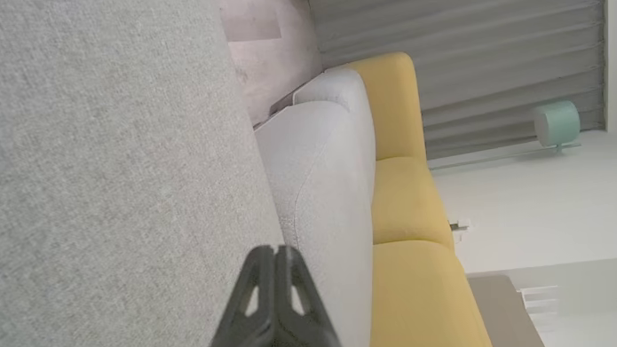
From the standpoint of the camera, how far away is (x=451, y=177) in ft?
10.89

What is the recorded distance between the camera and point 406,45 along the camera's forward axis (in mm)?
3585

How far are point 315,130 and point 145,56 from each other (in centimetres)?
88.4

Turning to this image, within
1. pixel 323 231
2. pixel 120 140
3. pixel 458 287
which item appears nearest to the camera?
pixel 120 140

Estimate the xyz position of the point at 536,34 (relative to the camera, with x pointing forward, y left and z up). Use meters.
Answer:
(3.450, -1.673, 1.018)

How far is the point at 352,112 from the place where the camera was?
1.75m

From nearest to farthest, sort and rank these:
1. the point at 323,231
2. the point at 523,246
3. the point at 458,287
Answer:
1. the point at 323,231
2. the point at 458,287
3. the point at 523,246

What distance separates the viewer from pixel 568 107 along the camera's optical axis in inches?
121.45

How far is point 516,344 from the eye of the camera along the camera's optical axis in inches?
59.74

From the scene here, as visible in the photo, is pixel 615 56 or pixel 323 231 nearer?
pixel 323 231

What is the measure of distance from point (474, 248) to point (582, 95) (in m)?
2.06

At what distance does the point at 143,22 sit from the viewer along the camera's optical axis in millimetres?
231

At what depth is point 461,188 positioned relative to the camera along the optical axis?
3.03 meters

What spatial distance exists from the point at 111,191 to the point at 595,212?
2631mm

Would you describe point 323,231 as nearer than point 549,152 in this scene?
Yes

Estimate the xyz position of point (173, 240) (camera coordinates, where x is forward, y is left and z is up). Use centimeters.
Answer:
(21.1, 6.8, -3.4)

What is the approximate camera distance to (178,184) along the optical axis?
22.9 cm

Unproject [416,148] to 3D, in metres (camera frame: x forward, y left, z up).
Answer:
(2.878, -0.684, 0.152)

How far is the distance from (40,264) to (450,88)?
3.77 metres

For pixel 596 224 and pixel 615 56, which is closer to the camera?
pixel 596 224

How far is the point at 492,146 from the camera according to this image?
12.247 ft

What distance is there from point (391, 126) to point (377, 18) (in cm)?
113.6

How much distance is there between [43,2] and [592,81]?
406.0cm
